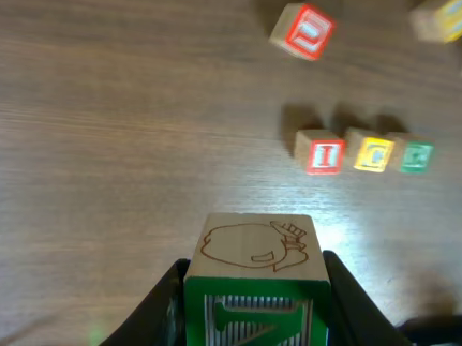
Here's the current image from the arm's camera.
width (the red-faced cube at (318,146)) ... 4.1 centimetres.
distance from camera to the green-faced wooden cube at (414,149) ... 31.0 centimetres.
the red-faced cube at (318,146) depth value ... 28.1 centimetres.
